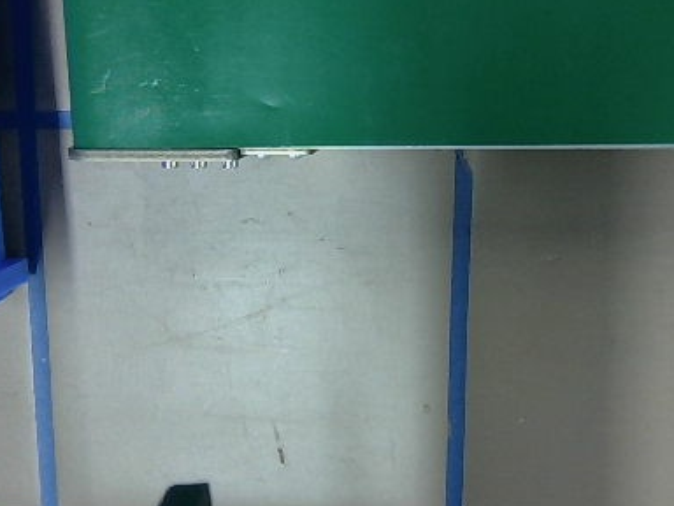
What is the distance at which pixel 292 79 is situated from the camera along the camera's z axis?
14.52 inches

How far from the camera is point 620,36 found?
1.153 ft

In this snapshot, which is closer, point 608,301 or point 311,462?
point 608,301

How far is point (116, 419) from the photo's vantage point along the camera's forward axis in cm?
49.0

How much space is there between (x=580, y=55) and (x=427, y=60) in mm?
69

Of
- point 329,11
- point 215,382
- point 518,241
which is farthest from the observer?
point 215,382

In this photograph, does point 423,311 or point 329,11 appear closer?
point 329,11

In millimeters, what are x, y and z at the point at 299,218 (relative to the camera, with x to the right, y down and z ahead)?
(-21, -19, 453)

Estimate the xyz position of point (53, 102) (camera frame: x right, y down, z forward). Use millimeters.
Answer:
(-153, -82, 451)

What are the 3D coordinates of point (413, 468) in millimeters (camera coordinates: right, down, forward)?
(45, 125, 479)

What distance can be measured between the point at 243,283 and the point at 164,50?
0.477ft

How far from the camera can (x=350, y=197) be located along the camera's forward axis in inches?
17.62

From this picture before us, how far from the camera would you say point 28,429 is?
49.6cm

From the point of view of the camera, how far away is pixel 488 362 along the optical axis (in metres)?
0.461

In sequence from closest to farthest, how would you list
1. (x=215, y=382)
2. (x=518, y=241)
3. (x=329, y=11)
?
1. (x=329, y=11)
2. (x=518, y=241)
3. (x=215, y=382)

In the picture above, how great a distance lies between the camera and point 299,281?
0.461 m

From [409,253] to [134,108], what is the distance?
0.544 ft

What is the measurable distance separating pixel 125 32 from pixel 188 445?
0.242 meters

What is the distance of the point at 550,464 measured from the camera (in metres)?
0.471

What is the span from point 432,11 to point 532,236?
14.6cm

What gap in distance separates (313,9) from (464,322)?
0.194m

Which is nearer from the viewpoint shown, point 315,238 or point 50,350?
point 315,238

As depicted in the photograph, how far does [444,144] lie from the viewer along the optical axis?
1.204 feet
